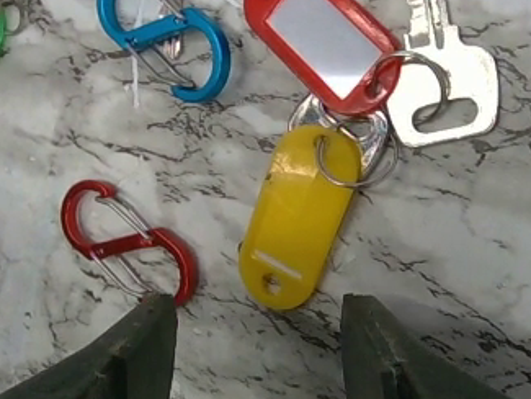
Sliding the silver key located at <432, 36> straight sideways out of the frame, which way is the shorter trip, left or right? Format: JSON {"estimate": "right"}
If the robot turned its wrist camera as little as possible so that the red clip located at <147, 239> just slipped out of view, would it turn right or left? Format: JSON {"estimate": "right"}
From the camera's viewpoint, should the red clip be moved left or right to close the sideways gap to the yellow key tag located at <301, 208>? Format: JSON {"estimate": "right"}
If the silver key located at <432, 36> were slid straight up to the top edge of the photo, would it still be in the left half? Format: JSON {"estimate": "no"}
